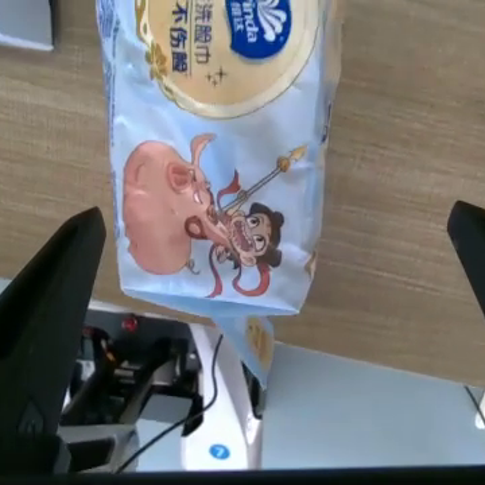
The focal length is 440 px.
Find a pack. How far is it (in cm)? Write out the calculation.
Position in the image: (214, 148)
Edges: (113, 194), (324, 194)
Size in the image = 324 - 113 = 211 px
Real size: about 7.2 cm
Distance from the camera = focal length * real size / size in the image = 440 * 7.2 / 211 = 15.0 cm
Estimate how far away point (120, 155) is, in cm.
14.7
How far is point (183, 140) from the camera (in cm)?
13.8
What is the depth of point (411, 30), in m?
0.21
